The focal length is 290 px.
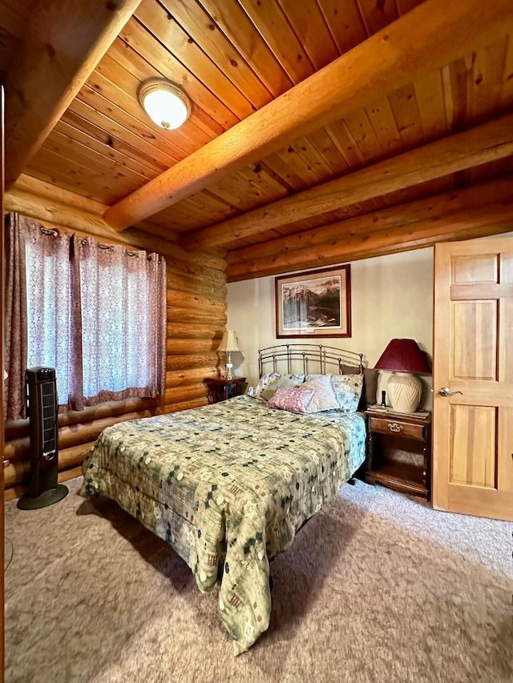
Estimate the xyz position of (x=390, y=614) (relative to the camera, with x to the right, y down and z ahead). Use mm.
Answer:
(684, 1393, 1460)

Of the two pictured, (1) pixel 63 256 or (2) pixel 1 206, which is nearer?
(2) pixel 1 206

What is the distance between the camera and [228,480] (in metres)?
1.54

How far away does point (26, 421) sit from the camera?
2.62 meters

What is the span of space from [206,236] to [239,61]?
2211mm

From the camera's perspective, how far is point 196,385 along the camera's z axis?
4.22 metres

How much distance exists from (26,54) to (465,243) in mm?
3000

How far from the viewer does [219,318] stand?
4613 mm

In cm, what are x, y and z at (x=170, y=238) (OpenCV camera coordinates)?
(-114, -137, 378)

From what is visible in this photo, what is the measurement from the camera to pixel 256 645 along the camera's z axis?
133cm

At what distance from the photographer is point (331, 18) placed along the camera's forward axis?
129 centimetres

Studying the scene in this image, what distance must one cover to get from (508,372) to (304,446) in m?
1.66

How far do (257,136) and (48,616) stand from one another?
2888mm

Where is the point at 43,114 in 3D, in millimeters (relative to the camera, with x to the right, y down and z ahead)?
(-1203, -1283, 1619)

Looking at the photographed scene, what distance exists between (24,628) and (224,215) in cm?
356

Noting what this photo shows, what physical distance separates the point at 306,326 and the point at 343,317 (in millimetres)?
507

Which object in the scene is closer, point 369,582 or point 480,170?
point 369,582

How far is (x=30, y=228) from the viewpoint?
252cm

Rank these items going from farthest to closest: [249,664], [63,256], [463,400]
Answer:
1. [63,256]
2. [463,400]
3. [249,664]

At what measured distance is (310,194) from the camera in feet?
8.77

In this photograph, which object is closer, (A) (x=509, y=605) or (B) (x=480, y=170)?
(A) (x=509, y=605)

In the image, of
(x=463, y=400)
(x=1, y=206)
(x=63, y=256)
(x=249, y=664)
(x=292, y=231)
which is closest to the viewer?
(x=1, y=206)

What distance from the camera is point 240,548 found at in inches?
52.7
